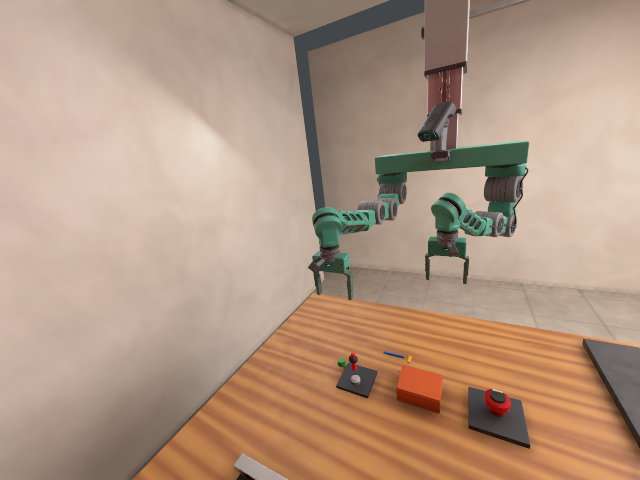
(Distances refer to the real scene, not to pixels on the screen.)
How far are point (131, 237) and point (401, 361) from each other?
57.36 inches

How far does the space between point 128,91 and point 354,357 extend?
66.28 inches

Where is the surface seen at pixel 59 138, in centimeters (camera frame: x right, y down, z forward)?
(-113.7, -44.3, 115.5)

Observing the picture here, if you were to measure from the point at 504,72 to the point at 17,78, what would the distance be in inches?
127.04

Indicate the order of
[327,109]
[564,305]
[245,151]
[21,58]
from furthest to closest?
[327,109] > [564,305] > [245,151] > [21,58]

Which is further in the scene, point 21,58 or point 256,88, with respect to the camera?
point 256,88

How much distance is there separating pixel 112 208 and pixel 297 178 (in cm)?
175.4

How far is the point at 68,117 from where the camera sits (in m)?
1.178

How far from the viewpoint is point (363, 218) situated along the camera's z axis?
0.978 m

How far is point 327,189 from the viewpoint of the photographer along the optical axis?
352.3cm

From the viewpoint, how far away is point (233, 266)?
207.4 centimetres

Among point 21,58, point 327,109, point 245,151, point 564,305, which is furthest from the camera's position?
point 327,109

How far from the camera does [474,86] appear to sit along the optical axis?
2473 millimetres

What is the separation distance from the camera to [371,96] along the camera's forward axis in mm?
2905

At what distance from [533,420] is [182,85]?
2.198 m

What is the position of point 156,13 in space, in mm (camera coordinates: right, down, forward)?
(-919, -1273, 1488)

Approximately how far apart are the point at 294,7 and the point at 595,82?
2.484m

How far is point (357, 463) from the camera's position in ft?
1.981

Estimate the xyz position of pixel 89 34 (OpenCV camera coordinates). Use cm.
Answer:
(-107.2, -95.6, 123.1)

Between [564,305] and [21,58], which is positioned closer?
[21,58]

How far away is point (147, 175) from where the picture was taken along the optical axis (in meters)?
1.482

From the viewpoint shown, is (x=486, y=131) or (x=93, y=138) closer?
(x=93, y=138)

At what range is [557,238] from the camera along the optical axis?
8.415 feet
